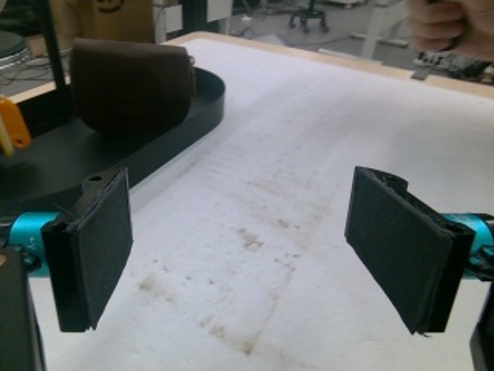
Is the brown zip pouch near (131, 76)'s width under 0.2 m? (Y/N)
Y
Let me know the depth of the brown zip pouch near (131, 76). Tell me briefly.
From the lens, the brown zip pouch near (131, 76) is about 29.2 cm away.
